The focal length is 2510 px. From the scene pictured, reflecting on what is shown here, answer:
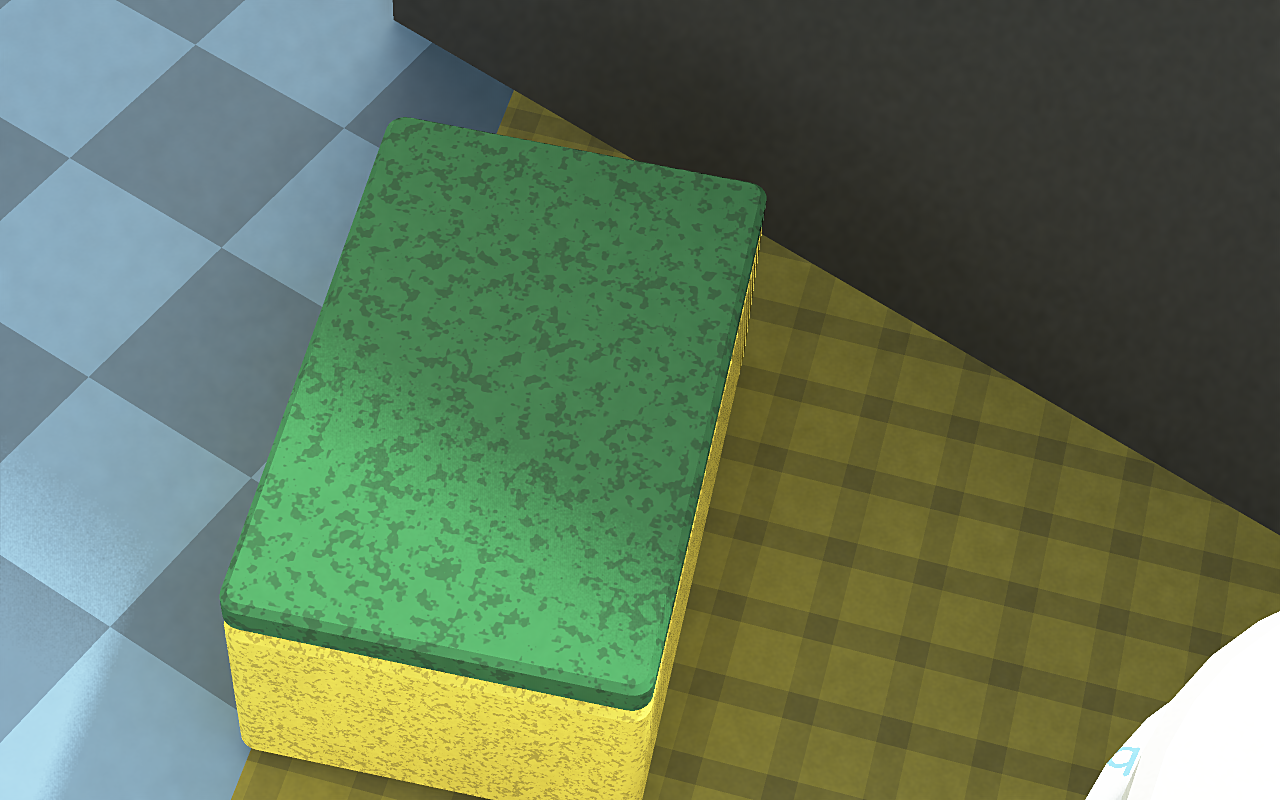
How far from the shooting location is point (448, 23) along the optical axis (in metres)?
0.431

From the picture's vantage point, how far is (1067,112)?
0.353 m

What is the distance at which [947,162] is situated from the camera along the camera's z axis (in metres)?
0.376

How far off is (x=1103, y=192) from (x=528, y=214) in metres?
0.083

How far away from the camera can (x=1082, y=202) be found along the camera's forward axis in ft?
1.193

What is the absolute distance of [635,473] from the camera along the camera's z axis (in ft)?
1.110

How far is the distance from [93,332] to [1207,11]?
0.590 ft

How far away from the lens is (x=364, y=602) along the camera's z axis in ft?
1.064

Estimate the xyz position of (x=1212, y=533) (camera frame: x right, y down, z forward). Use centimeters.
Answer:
(8.8, 2.1, 38.6)

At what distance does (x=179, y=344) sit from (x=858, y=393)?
10.8 cm

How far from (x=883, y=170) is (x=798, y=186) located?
0.020m

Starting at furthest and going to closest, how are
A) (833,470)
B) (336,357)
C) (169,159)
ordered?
1. (169,159)
2. (833,470)
3. (336,357)

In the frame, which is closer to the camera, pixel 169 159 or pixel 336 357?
pixel 336 357

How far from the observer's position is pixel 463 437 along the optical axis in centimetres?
34.0

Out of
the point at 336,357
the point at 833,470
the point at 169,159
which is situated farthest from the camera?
the point at 169,159

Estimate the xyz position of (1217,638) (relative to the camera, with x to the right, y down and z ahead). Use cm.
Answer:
(8.6, 3.6, 37.5)

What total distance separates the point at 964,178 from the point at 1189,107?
1.81 inches

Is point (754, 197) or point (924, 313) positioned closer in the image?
point (754, 197)

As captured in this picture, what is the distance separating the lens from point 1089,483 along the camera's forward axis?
0.390 metres

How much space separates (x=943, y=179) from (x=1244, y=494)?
6.7 cm

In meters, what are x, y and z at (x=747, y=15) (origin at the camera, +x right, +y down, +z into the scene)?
(0.016, -0.058, 0.381)

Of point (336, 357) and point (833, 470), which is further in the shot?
point (833, 470)

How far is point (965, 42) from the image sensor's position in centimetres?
35.6
